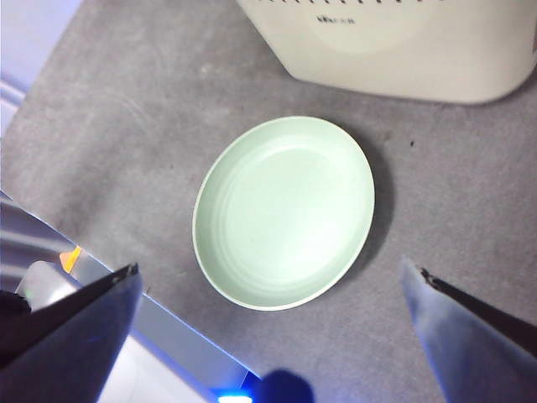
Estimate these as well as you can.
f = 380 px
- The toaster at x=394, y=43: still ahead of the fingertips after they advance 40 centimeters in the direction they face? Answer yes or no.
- No.
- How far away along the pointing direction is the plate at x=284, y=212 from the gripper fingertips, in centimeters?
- 24.1 centimeters forward.
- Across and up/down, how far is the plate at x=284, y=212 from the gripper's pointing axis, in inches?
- To center the plate at x=284, y=212 on the tool axis, the gripper moves 0.4 inches right and 3.1 inches down.
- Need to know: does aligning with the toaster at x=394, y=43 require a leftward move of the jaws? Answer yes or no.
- No.
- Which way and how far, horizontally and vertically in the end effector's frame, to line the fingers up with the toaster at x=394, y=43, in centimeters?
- The gripper should go 9.0 centimeters right and 7.9 centimeters up.
